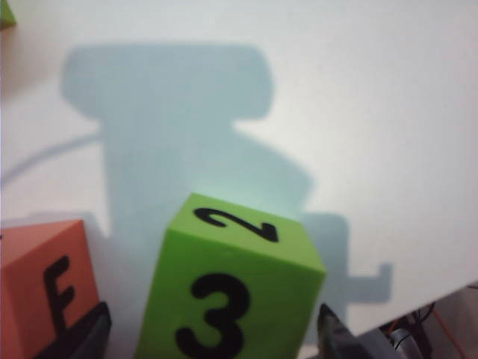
**how far forward must the claw go to be level with the orange block at (48, 286)**
1.8 centimetres

**how far forward must the claw go to be level with the lime-green block at (240, 274)**
1.0 centimetres

**Need the left-right offset of the orange block at (48, 286) wrt the fingertips.**
left: 5.7 centimetres

